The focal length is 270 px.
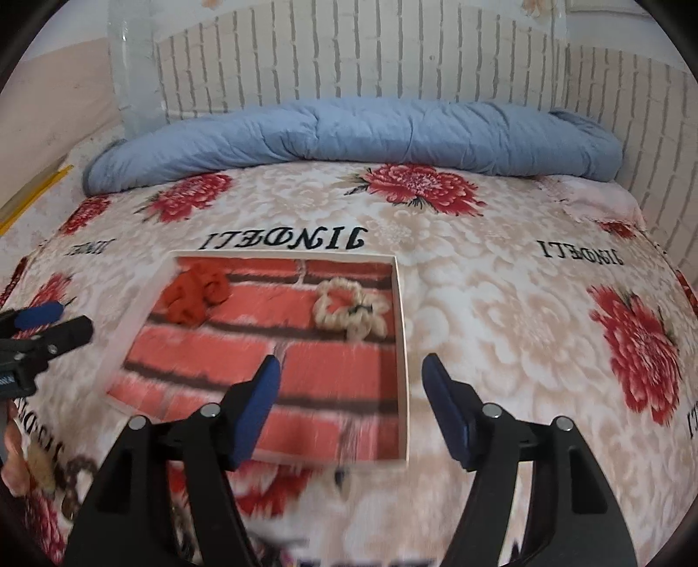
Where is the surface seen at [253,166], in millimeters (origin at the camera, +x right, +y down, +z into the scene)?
(-272, -336, 671)

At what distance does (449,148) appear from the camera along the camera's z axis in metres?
0.593

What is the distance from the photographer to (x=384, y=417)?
0.219m

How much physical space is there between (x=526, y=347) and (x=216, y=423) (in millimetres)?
309

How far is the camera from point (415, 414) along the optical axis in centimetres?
21.8

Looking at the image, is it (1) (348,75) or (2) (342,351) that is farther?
(1) (348,75)

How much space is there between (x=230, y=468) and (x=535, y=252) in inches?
19.29

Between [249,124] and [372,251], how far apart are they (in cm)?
56.6

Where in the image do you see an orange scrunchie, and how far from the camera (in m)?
(196, 292), 0.273 m

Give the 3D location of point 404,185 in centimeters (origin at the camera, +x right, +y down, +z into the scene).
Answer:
(11.8, -21.7, 54.6)

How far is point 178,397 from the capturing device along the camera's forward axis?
0.218 metres

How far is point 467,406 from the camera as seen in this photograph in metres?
0.079

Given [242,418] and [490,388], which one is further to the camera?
[490,388]

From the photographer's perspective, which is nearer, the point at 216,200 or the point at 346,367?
the point at 346,367

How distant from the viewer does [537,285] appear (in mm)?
325

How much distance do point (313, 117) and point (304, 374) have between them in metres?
0.675

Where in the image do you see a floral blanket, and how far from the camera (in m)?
(502, 305), 0.301 m

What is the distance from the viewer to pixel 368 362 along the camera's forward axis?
260 millimetres

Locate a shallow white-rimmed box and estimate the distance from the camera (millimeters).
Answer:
(402, 349), 240 millimeters

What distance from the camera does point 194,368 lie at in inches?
9.64

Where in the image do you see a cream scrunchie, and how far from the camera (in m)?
(349,308), 0.281 m
